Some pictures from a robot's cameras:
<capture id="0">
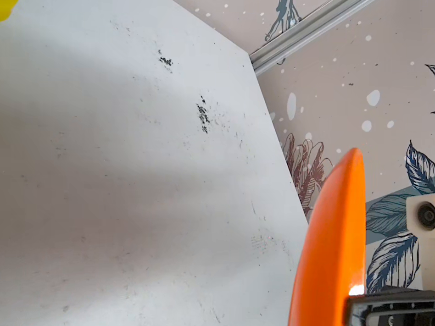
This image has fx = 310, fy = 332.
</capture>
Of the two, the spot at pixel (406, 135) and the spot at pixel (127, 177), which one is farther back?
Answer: the spot at pixel (406, 135)
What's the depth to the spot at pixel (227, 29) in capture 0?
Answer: 706 mm
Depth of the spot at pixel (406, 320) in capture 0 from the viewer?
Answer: 194 mm
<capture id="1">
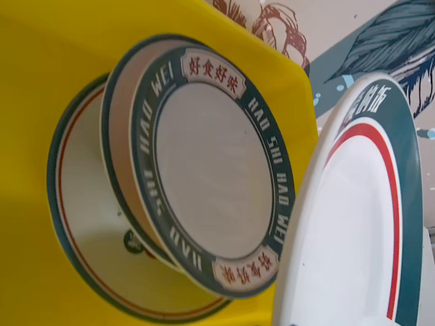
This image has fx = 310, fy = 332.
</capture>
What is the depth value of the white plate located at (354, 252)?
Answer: 170 mm
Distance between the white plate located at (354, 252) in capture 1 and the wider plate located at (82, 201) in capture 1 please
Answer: 173 mm
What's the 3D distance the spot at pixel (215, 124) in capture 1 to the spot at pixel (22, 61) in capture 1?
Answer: 143 mm
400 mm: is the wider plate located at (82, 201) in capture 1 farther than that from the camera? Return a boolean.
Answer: false
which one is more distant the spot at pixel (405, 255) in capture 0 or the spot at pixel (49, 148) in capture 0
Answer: the spot at pixel (405, 255) in capture 0
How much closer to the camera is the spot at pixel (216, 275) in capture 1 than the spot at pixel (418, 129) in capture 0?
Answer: 388 mm
